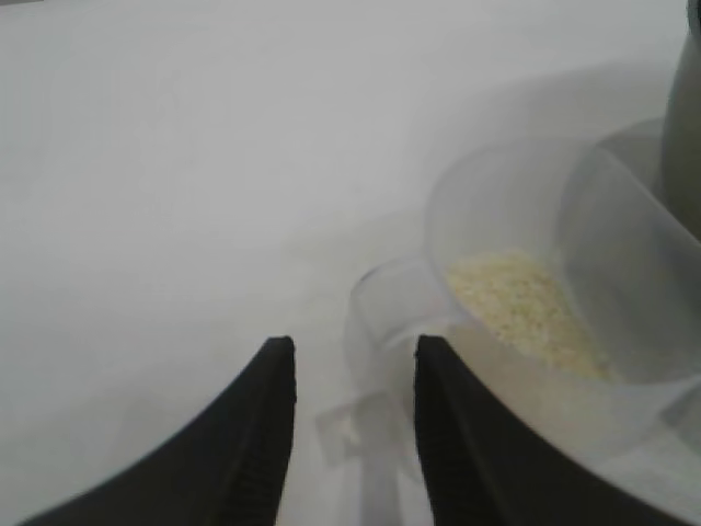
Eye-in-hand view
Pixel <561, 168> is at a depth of twenty-seven centimetres.
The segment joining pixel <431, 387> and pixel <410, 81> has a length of twenty-four centimetres.
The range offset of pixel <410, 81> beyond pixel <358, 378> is twelve centimetres.
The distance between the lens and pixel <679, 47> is thirty-five centimetres.
